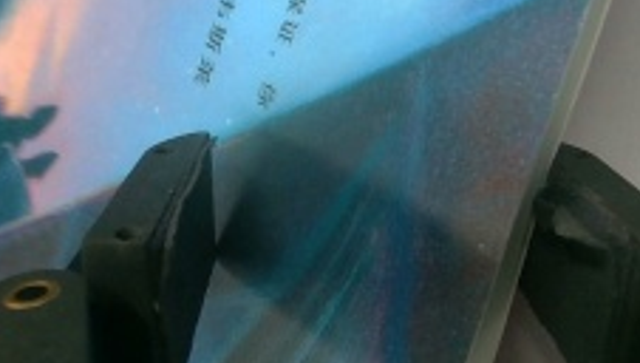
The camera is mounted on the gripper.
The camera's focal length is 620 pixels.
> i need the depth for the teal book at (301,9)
It's roughly 115 mm from the lens.
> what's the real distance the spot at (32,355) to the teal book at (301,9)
It's about 78 mm.
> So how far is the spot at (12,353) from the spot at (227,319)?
Best guess: 57 mm.
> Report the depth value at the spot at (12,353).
It's about 61 mm away.
